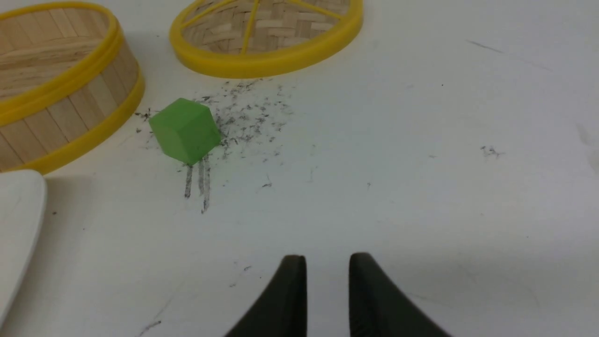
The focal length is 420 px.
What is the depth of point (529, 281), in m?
0.230
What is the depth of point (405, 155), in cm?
31.4
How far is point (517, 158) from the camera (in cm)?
29.7
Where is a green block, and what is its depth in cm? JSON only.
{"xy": [184, 125], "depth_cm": 31.6}
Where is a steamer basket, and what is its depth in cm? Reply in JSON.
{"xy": [240, 39], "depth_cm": 43.5}
